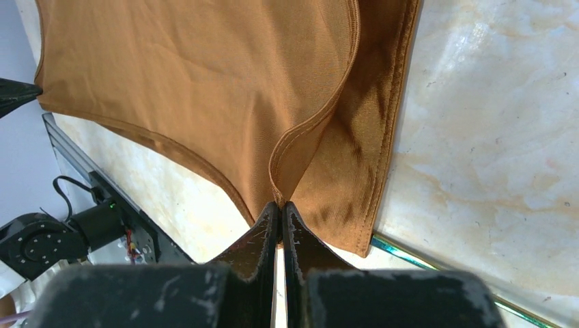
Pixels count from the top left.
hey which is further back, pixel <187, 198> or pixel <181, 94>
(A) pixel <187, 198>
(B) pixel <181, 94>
A
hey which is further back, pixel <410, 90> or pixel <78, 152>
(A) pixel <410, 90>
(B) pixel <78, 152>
B
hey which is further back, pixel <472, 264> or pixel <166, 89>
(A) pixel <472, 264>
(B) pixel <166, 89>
B
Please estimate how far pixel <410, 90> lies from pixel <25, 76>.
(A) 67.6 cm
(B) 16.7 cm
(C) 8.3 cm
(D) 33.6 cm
A
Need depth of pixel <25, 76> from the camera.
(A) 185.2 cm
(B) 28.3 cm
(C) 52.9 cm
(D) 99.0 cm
C
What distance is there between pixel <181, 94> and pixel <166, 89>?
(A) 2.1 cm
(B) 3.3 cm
A
